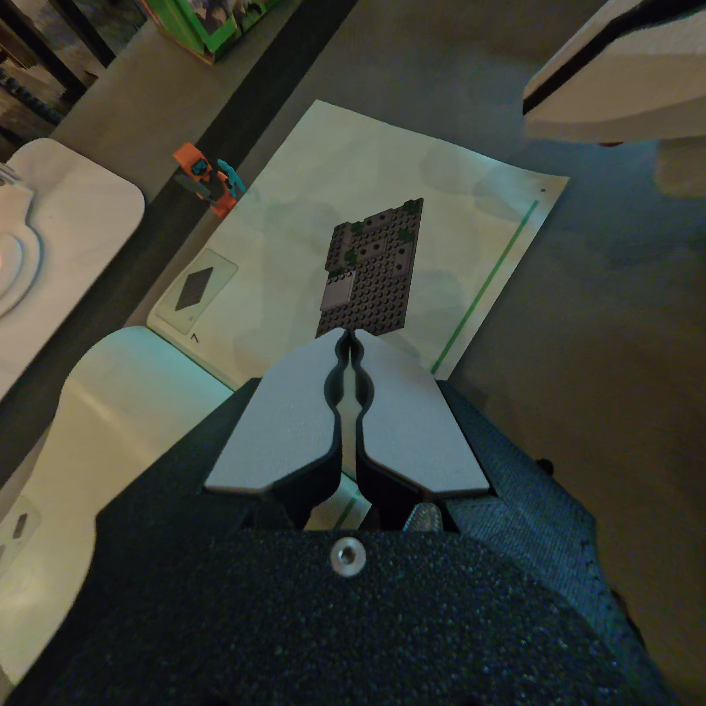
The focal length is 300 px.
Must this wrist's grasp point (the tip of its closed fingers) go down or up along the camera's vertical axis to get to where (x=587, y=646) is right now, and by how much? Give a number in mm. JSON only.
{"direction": "down", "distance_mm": 49}

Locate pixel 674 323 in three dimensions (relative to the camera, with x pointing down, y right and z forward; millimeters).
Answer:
(-14, 154, 142)

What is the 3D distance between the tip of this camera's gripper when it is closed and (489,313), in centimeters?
7.7

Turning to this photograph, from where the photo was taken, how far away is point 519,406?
0.479 feet

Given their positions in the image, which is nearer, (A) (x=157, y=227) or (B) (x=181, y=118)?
(A) (x=157, y=227)

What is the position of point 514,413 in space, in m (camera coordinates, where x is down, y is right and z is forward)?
(0.030, 0.079, 0.146)

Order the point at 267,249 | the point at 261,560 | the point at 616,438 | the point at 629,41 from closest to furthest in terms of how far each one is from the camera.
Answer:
1. the point at 261,560
2. the point at 629,41
3. the point at 616,438
4. the point at 267,249

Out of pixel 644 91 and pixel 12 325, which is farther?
pixel 12 325

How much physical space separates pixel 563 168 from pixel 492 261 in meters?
0.071

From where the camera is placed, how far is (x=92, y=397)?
161 millimetres

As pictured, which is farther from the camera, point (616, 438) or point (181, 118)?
point (181, 118)

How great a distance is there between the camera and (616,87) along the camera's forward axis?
7.5 centimetres

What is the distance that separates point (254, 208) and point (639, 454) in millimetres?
250

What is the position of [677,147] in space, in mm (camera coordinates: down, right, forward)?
(-59, 94, 86)

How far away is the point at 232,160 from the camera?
0.218m

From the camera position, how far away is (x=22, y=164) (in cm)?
25.2

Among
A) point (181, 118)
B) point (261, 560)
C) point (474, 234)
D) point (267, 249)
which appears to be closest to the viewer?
point (261, 560)

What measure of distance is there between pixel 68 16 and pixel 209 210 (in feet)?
5.704

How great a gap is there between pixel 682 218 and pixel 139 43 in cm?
43.7

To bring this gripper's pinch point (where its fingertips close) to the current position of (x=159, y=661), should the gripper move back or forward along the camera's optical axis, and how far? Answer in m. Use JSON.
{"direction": "back", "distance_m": 0.105}

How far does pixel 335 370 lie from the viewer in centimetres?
9.9

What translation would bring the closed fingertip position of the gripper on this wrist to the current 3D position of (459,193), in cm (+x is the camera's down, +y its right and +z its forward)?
(-8.6, 6.5, 3.2)

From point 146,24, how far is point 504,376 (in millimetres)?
433

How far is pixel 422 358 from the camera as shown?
0.156 meters

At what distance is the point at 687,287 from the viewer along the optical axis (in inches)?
5.69

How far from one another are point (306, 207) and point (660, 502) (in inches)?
9.29

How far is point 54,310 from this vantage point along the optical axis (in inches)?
8.19
